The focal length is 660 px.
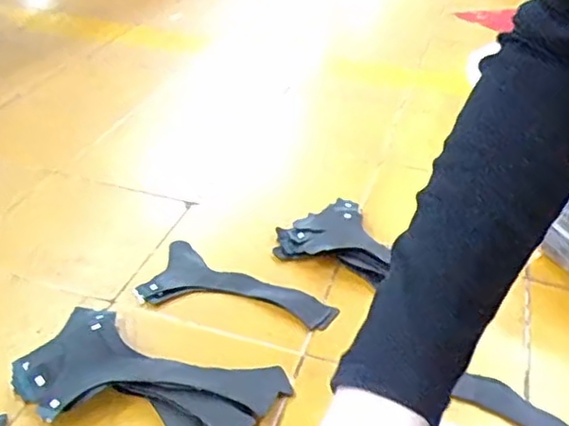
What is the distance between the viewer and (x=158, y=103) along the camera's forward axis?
4.685 ft

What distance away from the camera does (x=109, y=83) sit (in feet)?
3.991

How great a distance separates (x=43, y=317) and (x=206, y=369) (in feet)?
0.583

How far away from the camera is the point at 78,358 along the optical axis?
1.817 ft

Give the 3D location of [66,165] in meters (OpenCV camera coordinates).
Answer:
(-0.402, -0.087, 1.203)

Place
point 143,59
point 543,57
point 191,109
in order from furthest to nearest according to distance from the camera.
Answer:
point 191,109, point 143,59, point 543,57

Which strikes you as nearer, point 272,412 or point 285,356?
point 272,412

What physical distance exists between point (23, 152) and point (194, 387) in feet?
2.372

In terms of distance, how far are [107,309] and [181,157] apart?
3.585 feet

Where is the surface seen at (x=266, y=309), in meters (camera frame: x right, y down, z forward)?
(-0.018, 0.096, 0.652)

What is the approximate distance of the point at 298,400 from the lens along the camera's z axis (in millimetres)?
559

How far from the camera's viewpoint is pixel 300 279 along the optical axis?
2.280 ft

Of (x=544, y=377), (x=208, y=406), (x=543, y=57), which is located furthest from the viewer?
(x=544, y=377)

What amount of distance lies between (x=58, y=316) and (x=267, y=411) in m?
0.231

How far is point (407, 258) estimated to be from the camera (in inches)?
12.82

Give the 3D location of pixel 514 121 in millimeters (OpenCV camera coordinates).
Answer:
(113, -45, 325)

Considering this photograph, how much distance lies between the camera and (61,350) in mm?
562

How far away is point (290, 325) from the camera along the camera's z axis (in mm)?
635

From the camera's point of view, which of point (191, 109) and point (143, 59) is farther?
point (191, 109)

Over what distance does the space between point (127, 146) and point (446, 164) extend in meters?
1.136

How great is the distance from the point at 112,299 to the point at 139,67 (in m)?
0.766

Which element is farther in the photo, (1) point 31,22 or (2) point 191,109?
(2) point 191,109

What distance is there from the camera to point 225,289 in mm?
667
